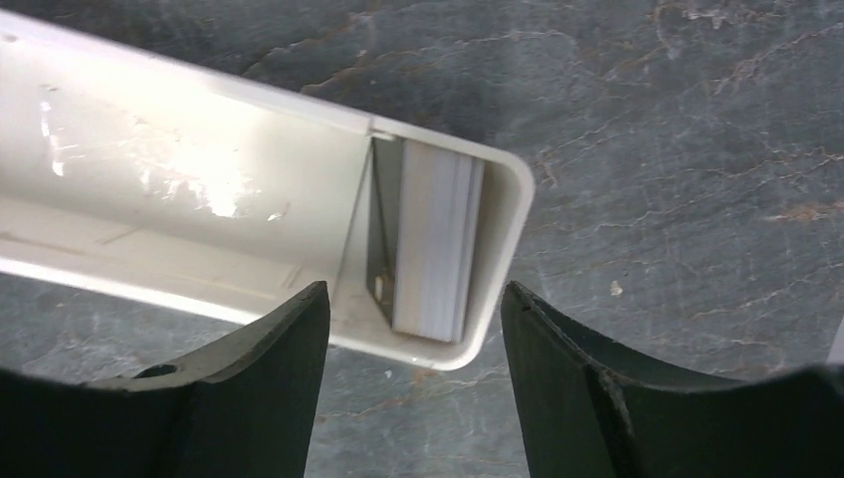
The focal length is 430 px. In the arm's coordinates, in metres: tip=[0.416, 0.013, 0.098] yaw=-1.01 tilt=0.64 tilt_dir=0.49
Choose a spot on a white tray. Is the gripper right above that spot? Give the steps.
White tray: at (185, 178)
Where the gripper would land: (411, 258)
Gap right in the picture ≈ -0.114 m
Gap up in the picture ≈ 0.029 m
Picture right, in the arm's axes = (cos(yaw), sin(yaw)) = (cos(-1.01), sin(-1.01)) = (0.532, -0.847)
Picture up, in the arm's axes = (-sin(yaw), cos(yaw)) = (0.847, 0.532)
Move = gap right × picture right + gap up × picture up = -0.114 × (0.532, -0.847) + 0.029 × (0.847, 0.532) = (-0.036, 0.112) m
Goal = tip + move = (0.416, 0.013) + (-0.036, 0.112) = (0.380, 0.125) m
Length of the move = √((-0.036)² + 0.112²) = 0.118 m
Lined up (within 0.02 m)? 0.118 ≥ 0.02, so no
